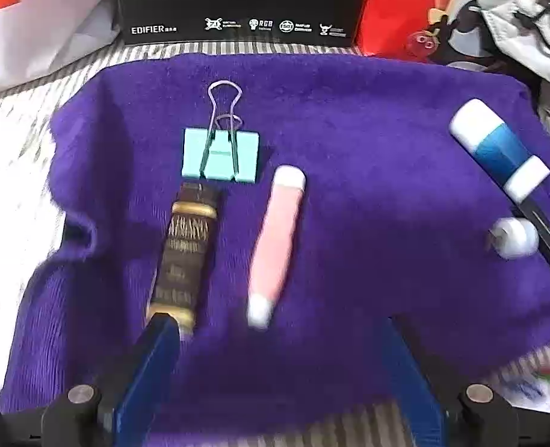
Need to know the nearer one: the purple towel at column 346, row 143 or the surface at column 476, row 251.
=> The surface at column 476, row 251 is the nearer one.
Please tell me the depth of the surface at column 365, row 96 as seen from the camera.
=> I'd say 25.2 cm.
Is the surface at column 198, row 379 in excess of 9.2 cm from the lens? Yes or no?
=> yes
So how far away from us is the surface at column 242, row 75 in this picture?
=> 22.7 cm.
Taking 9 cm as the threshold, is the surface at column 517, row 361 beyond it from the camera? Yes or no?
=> yes
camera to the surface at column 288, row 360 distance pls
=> The surface at column 288, row 360 sits about 15.7 cm away.
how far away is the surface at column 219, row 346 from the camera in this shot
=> Roughly 15.7 cm.
